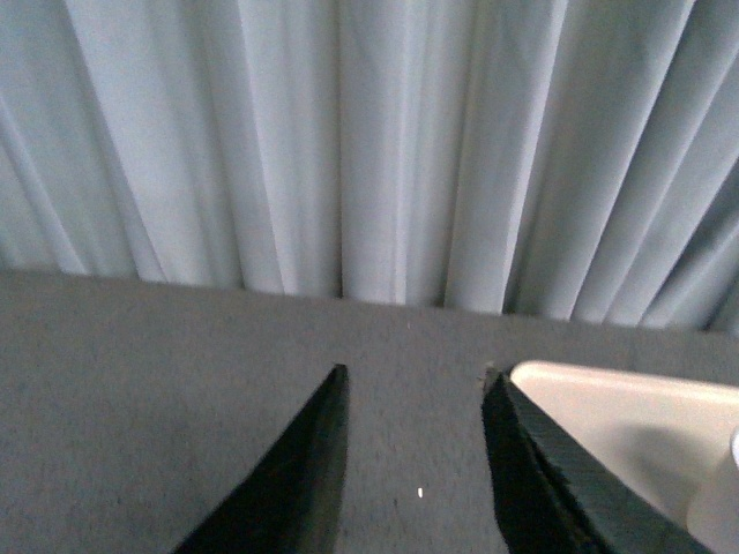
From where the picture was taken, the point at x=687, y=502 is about 35.2 cm away.
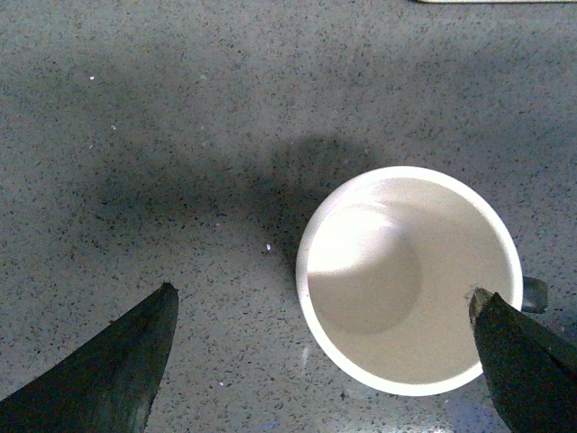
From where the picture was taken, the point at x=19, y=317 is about 21.8 cm away.
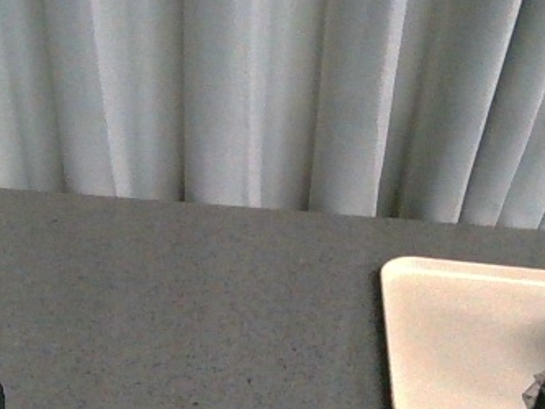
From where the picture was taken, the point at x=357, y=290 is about 55.6 cm away.
